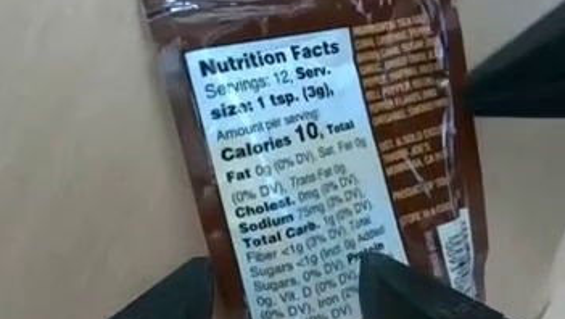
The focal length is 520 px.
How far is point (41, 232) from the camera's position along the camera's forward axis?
0.747 feet

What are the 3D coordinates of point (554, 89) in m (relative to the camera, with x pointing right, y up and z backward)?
(0.058, 0.015, -0.118)

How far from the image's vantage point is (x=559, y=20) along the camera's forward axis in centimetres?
11.5

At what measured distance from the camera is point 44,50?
221 mm

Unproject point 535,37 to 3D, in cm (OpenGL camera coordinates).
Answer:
(5.4, 2.6, -11.8)

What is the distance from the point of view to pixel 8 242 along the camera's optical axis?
221 mm

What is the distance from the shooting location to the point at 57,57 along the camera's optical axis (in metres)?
0.224

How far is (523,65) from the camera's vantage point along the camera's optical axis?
119mm

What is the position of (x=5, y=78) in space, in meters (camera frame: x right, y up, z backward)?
(-0.119, 0.035, -0.214)

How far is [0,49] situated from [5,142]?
40mm

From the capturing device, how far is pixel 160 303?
0.262 ft

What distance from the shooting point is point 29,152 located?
222 mm

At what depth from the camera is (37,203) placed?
0.226m
